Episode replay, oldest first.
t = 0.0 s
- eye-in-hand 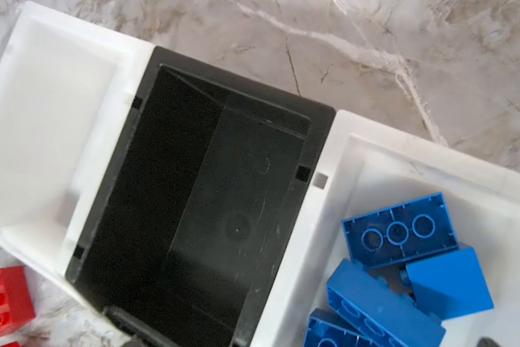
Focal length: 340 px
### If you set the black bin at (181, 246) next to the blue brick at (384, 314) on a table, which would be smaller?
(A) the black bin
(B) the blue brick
B

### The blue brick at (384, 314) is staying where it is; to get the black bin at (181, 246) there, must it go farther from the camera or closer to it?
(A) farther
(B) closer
B

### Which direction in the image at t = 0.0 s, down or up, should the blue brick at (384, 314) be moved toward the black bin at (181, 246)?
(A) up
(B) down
A

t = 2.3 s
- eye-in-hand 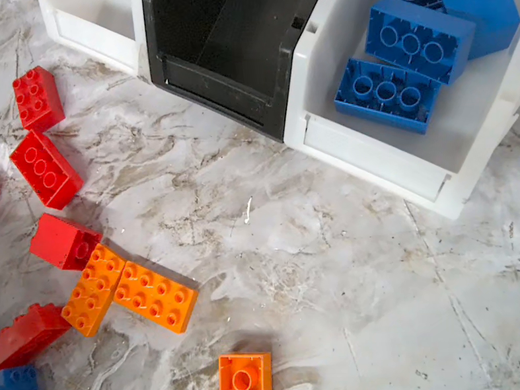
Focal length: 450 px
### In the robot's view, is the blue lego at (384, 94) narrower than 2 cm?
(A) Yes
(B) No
B

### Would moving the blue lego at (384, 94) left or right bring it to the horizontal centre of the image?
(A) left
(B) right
A

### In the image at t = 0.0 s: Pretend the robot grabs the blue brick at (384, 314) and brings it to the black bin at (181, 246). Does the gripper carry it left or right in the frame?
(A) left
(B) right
A

